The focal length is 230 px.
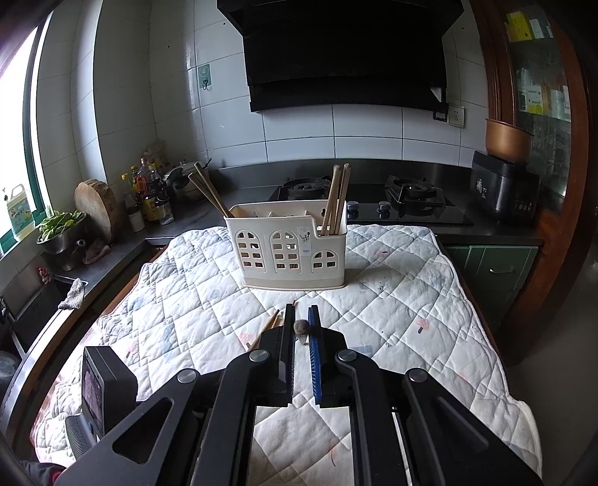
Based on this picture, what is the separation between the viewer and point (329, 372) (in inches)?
3.01

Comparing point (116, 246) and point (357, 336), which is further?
point (116, 246)

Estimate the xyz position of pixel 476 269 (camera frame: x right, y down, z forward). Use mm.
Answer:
(617, 52, 620)

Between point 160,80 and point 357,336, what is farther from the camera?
point 160,80

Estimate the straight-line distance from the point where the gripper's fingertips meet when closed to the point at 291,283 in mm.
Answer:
280

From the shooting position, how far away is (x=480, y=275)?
24.70 inches

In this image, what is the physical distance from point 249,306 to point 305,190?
1.826 ft

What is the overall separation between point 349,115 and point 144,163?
0.935m

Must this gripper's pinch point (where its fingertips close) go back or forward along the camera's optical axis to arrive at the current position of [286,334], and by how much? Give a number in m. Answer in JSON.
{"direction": "back", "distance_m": 0.032}

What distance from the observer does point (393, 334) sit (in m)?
0.307

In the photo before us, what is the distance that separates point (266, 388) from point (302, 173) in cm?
109.1

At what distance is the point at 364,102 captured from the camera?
799 millimetres

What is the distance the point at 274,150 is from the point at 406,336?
40.01 inches

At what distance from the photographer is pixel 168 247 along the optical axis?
61.7 cm

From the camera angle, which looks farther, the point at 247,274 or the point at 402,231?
the point at 402,231

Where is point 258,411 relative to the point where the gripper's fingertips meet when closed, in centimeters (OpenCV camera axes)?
(-4.8, 15.1, 9.6)

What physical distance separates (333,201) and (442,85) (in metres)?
0.987

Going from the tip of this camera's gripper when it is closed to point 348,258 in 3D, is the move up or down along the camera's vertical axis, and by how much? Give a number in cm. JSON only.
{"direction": "up", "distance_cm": 2.9}

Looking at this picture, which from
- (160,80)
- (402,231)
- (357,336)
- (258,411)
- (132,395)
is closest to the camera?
(132,395)

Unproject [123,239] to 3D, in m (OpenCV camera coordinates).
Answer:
(-0.742, -0.065, 0.771)

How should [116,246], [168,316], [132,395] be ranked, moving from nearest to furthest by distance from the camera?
[132,395], [168,316], [116,246]

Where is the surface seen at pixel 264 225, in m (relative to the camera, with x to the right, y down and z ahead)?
(-0.051, -0.044, 0.349)

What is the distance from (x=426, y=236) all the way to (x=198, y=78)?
1.259 m

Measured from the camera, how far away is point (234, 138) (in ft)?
3.373

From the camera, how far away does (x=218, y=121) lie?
3.226 ft

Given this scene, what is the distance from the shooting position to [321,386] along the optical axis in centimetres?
7.0

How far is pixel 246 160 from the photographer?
1088mm
